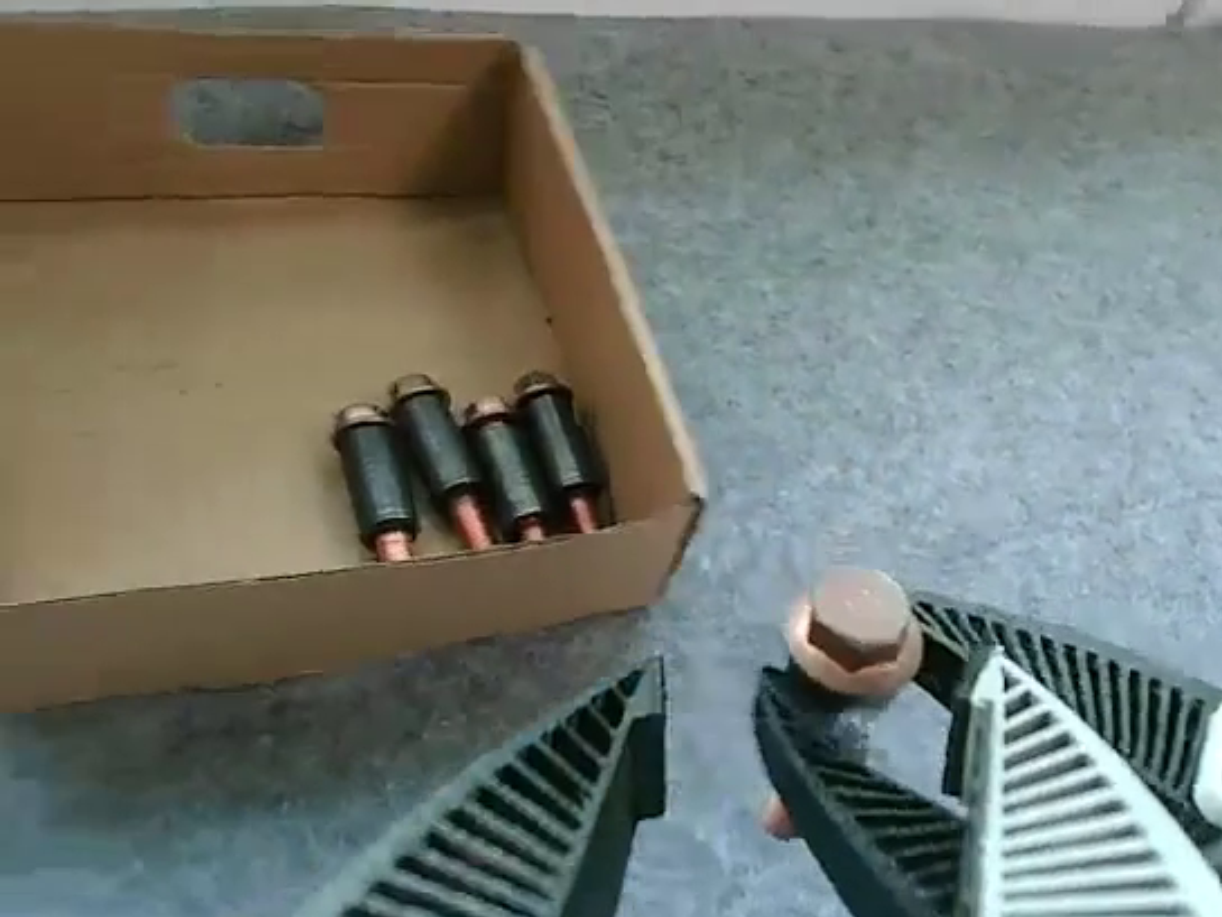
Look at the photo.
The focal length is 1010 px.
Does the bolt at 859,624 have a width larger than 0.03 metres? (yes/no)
No
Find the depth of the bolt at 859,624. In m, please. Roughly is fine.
Approx. 0.14 metres
